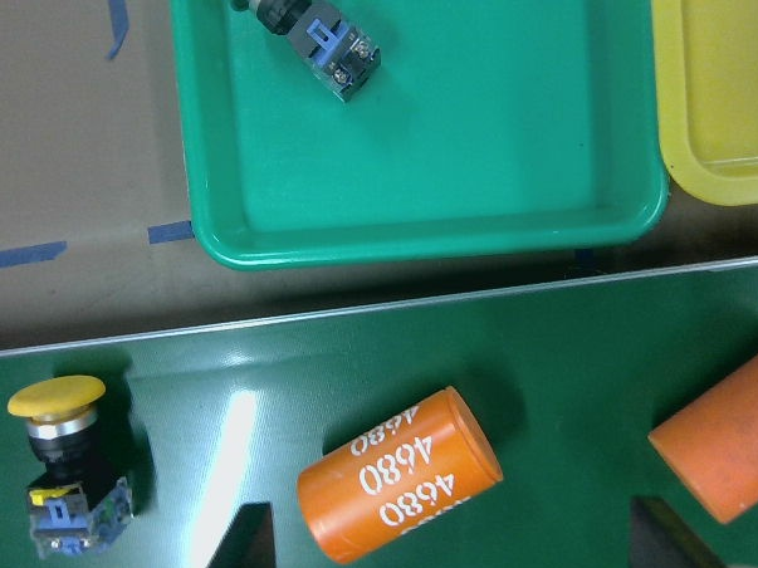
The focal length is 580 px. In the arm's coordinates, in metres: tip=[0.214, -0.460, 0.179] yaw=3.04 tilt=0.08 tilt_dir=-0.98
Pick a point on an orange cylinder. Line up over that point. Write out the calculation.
Orange cylinder: pixel (425, 459)
Going straight down, the gripper lands at: (445, 432)
Offset right in the image ~ -0.008 m
Offset up in the image ~ -0.011 m
Image right, in the arm's axes = (cos(yaw), sin(yaw)) = (cos(3.04), sin(3.04)) = (-0.995, 0.101)
Image up, in the arm's axes = (-sin(yaw), cos(yaw)) = (-0.101, -0.995)
Move = offset right * image right + offset up * image up = -0.008 * (-0.995, 0.101) + (-0.011) * (-0.101, -0.995) = (0.009, 0.010) m
Target = tip + move = (0.214, -0.460) + (0.009, 0.010) = (0.223, -0.450) m
Distance to move = sqrt(0.009**2 + 0.010**2) = 0.013 m
Lined up already (within 0.02 m)? 0.013 < 0.02, so yes
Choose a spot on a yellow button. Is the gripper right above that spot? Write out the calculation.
Yellow button: pixel (63, 395)
Going straight down, the gripper lands at: (445, 432)
Offset right in the image ~ -0.173 m
Offset up in the image ~ 0.014 m
Image right, in the arm's axes = (cos(yaw), sin(yaw)) = (cos(3.04), sin(3.04)) = (-0.995, 0.101)
Image up, in the arm's axes = (-sin(yaw), cos(yaw)) = (-0.101, -0.995)
Move = offset right * image right + offset up * image up = -0.173 * (-0.995, 0.101) + 0.014 * (-0.101, -0.995) = (0.171, -0.031) m
Target = tip + move = (0.214, -0.460) + (0.171, -0.031) = (0.385, -0.491) m
Distance to move = sqrt(0.171**2 + (-0.031)**2) = 0.174 m
Lined up (within 0.02 m)? 0.174 >= 0.02, so no
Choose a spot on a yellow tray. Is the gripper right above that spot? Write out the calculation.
Yellow tray: pixel (730, 55)
Going straight down, the gripper lands at: (445, 432)
Offset right in the image ~ 0.160 m
Offset up in the image ~ 0.179 m
Image right, in the arm's axes = (cos(yaw), sin(yaw)) = (cos(3.04), sin(3.04)) = (-0.995, 0.101)
Image up, in the arm's axes = (-sin(yaw), cos(yaw)) = (-0.101, -0.995)
Move = offset right * image right + offset up * image up = 0.160 * (-0.995, 0.101) + 0.179 * (-0.101, -0.995) = (-0.177, -0.162) m
Target = tip + move = (0.214, -0.460) + (-0.177, -0.162) = (0.037, -0.622) m
Distance to move = sqrt((-0.177)**2 + (-0.162)**2) = 0.240 m
Lined up (within 0.02 m)? 0.240 >= 0.02, so no
